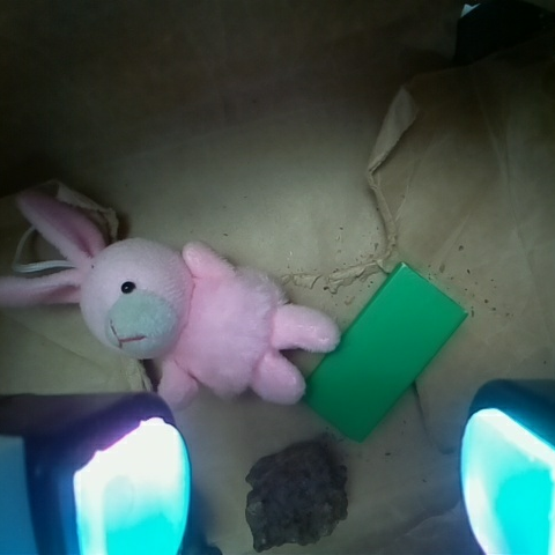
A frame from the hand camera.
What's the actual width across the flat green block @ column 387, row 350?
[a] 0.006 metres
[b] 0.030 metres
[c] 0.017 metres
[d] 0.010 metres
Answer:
[b] 0.030 metres
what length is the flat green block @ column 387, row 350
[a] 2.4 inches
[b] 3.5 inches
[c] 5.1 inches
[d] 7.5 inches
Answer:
[a] 2.4 inches
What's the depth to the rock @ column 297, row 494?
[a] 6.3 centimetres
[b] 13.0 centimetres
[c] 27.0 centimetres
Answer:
[b] 13.0 centimetres
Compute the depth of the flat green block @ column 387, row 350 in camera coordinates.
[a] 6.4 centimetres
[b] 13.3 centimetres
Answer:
[b] 13.3 centimetres
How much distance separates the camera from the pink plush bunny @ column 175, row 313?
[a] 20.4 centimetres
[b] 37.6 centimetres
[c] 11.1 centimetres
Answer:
[c] 11.1 centimetres
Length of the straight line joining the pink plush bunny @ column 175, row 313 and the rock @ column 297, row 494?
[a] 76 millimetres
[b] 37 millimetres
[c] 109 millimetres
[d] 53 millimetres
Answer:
[a] 76 millimetres
